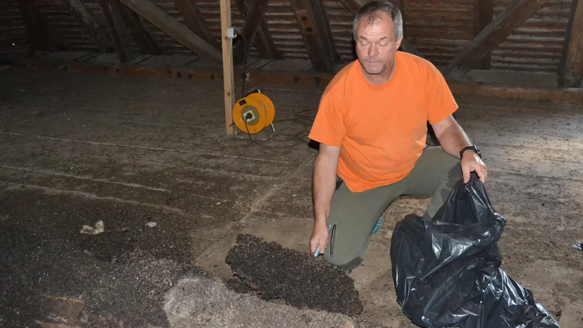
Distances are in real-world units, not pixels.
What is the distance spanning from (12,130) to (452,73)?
4476mm

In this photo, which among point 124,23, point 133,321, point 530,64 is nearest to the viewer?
point 133,321

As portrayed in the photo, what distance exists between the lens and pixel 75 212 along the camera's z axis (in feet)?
9.82

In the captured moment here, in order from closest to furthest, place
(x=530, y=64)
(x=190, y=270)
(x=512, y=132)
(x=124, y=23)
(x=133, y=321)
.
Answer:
(x=133, y=321) < (x=190, y=270) < (x=512, y=132) < (x=530, y=64) < (x=124, y=23)

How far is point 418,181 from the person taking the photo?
8.09ft

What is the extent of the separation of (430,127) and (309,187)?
167 centimetres

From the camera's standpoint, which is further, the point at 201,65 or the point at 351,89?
the point at 201,65

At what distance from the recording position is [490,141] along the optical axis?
156 inches

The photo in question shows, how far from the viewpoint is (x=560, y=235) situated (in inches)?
102

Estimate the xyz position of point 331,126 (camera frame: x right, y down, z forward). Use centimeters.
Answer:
(17, -16, 217)

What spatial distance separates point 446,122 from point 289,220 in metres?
1.03

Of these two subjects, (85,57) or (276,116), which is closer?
(276,116)

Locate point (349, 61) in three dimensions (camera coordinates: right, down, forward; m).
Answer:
(0.74, -1.30, 6.52)

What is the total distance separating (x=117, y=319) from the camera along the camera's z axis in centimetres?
192

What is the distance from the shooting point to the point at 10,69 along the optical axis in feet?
24.4

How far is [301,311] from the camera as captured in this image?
1906 mm

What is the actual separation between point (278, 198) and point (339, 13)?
3.13m

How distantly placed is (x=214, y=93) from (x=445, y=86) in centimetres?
387

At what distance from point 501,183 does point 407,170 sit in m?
1.10

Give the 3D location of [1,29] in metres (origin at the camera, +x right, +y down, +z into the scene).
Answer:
(-4.22, -1.96, 7.46)

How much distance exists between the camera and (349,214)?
7.82 ft

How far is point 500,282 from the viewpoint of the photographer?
73.8 inches
